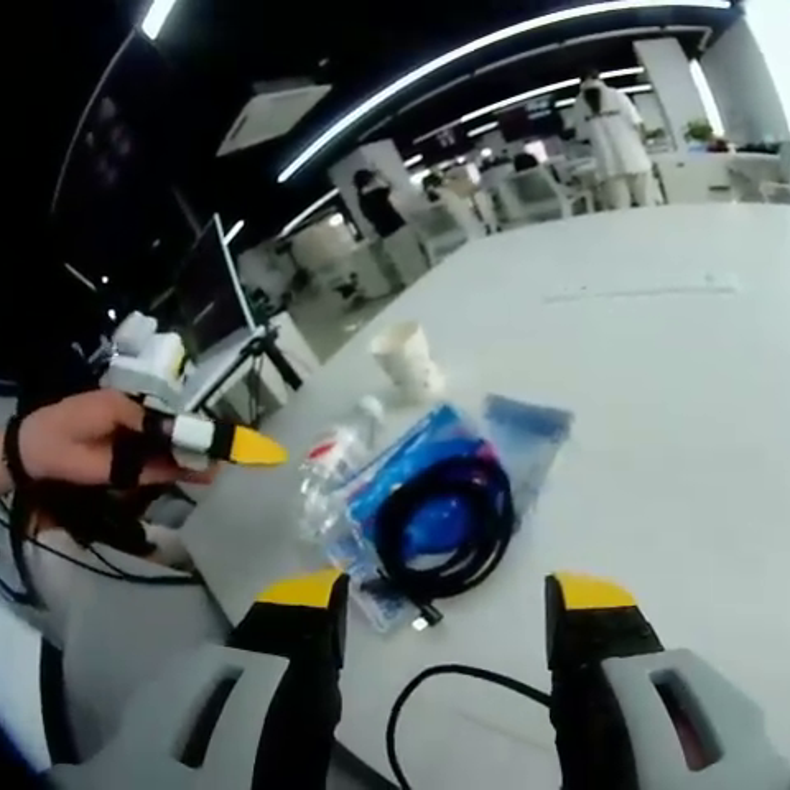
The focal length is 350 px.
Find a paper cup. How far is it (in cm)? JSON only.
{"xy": [418, 369], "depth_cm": 39.3}
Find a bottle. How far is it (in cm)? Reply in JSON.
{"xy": [343, 451], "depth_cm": 32.9}
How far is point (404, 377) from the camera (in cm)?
39.6
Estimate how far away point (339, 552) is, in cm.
25.3
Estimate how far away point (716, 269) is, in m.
0.364
